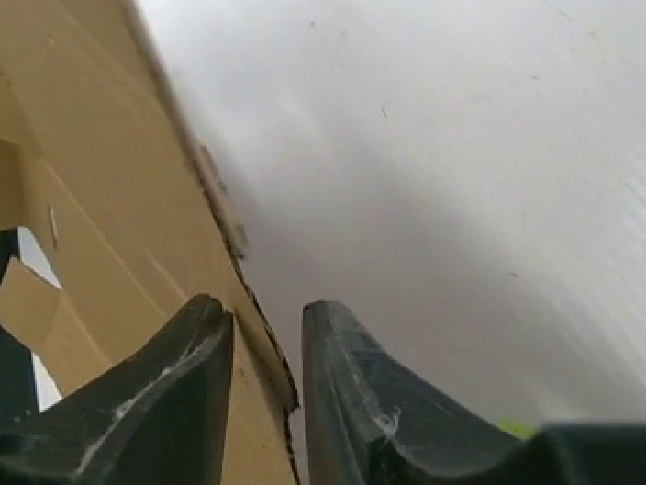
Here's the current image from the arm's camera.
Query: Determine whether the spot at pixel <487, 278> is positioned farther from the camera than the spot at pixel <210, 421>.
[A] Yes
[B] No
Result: A
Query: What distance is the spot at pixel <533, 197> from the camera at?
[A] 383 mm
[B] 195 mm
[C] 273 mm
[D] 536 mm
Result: C
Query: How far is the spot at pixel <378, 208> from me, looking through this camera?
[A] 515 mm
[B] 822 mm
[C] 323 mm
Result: C
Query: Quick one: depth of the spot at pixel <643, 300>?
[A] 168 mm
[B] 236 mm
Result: B
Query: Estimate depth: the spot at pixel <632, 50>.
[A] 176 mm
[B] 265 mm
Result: B
